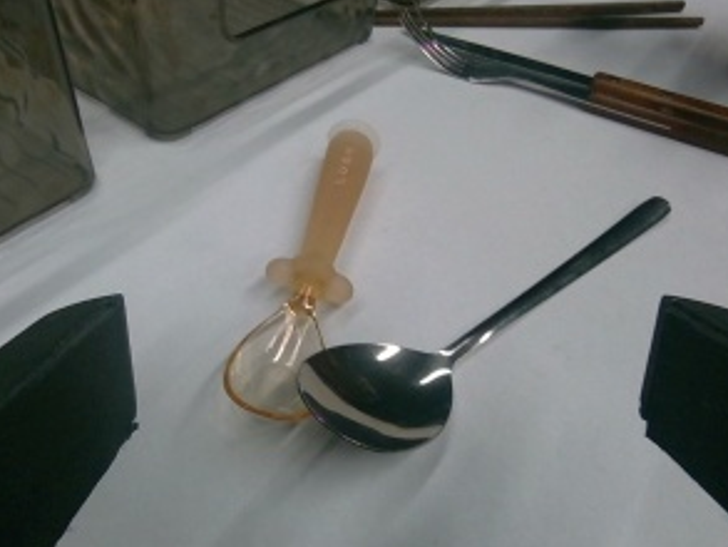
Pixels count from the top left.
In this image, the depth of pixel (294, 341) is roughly 6.2 in.
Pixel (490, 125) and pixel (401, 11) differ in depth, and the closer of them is pixel (490, 125).
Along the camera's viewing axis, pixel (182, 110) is 8.3 in out.
